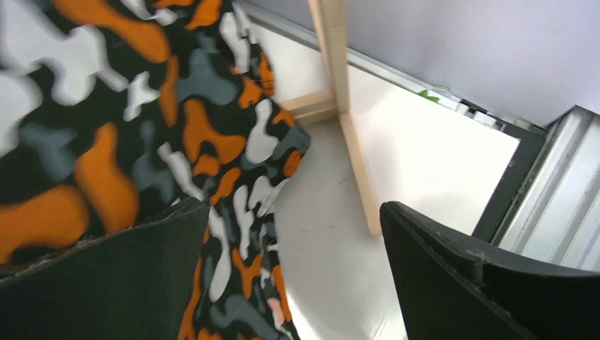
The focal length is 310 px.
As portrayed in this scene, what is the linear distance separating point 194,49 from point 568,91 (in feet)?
1.062

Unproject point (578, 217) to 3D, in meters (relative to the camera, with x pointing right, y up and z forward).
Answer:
(0.255, -0.044, 0.274)

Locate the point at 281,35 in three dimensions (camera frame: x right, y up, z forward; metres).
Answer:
(-0.019, 0.162, 0.370)

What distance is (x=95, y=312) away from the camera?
67mm

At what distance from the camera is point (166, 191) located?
15.6cm

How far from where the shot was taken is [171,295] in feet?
0.353

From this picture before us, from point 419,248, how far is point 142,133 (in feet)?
0.424

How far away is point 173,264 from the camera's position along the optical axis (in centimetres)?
10.9

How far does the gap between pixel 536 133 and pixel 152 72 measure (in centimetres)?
35.3

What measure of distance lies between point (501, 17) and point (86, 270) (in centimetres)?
31.8

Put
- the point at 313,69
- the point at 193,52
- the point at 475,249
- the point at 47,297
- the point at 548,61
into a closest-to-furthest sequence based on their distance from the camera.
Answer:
the point at 47,297, the point at 475,249, the point at 193,52, the point at 548,61, the point at 313,69

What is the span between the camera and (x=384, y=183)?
0.309m

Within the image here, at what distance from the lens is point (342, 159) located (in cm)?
32.1

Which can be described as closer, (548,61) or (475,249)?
(475,249)

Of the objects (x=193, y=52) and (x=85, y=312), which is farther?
(x=193, y=52)

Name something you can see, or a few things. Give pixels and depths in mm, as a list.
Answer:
- camouflage shorts (106, 128): 128 mm

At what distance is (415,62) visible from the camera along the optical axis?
1.129 feet

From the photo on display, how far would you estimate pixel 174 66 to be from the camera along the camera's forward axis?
18.8 centimetres
